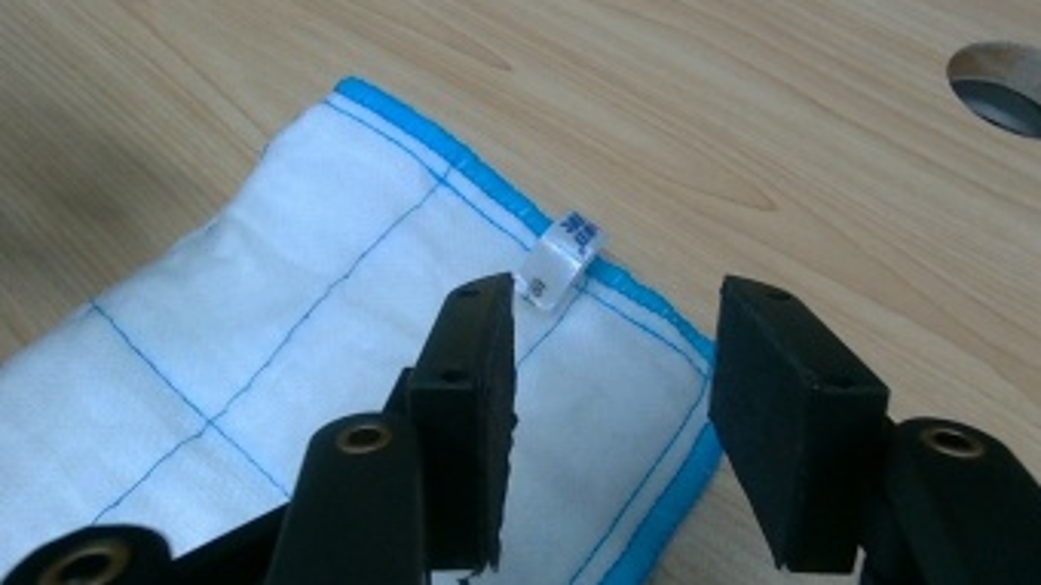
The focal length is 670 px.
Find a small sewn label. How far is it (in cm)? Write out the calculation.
Position in the image: (567, 249)
Opposite edges: (530, 298), (587, 218)
Apparent size = √((587 − 530)² + (298 − 218)²) = 98 px
Actual size ≈ 2.4 cm
Distance = focal length × actual size / apparent size = 670 × 2.4 / 98 = 16.4 cm
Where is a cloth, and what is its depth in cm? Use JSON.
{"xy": [142, 421], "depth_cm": 14.6}
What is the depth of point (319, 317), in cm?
16.2
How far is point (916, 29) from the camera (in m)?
0.242
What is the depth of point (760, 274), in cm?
18.1
